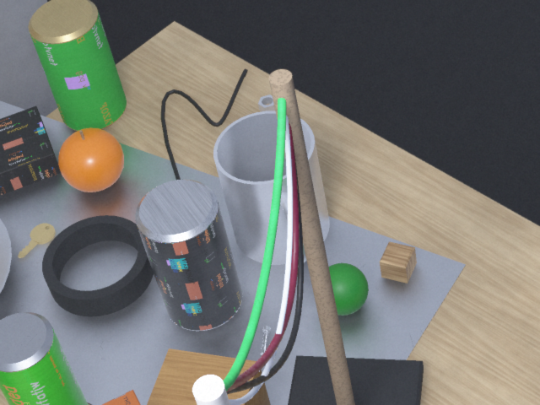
Question: camera distance: the can at column 78, row 63 less than the ball at column 348, row 288? Answer yes or no.
Answer: no

Question: camera distance: the spot at column 149, row 90 less than the block at column 397, row 262? Answer yes or no.
Answer: no

Question: camera distance: the spot at column 308, row 215 less than the spot at column 324, row 29? Answer yes or no.
Answer: yes

Question: camera distance: the spot at column 386, row 261 less than the spot at column 515, row 45? Answer yes or no.
Answer: yes

